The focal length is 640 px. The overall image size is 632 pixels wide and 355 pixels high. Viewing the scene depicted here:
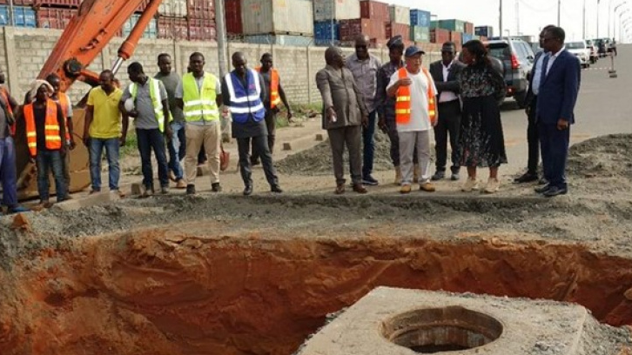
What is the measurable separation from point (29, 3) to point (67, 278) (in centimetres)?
1616

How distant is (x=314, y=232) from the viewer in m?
6.38

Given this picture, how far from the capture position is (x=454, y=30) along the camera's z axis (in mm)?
54336

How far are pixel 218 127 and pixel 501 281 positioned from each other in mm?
4118

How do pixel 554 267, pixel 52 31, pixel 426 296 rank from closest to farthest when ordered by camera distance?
pixel 426 296 < pixel 554 267 < pixel 52 31

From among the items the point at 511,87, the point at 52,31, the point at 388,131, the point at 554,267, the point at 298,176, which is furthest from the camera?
the point at 511,87

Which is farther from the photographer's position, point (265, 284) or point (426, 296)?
point (265, 284)

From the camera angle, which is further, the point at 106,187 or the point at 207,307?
the point at 106,187

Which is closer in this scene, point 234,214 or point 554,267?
point 554,267

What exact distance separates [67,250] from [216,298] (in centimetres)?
169

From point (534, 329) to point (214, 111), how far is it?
5.43 m

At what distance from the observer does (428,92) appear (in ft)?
24.1

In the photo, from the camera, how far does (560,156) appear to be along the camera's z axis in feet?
21.2

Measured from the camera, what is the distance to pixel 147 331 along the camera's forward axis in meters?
6.84

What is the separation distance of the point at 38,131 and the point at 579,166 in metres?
6.86

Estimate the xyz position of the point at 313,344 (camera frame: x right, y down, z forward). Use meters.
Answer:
(-0.01, 0.95, 3.66)

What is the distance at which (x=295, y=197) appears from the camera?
297 inches

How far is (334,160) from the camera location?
7.59 m

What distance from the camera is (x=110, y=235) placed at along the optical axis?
22.7ft

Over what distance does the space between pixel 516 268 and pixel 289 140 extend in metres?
9.87

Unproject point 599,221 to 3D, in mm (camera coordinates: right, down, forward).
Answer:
(2663, 413, 6019)

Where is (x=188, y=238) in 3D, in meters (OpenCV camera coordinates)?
(-1.31, 0.63, 6.60)

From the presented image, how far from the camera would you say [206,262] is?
652 centimetres
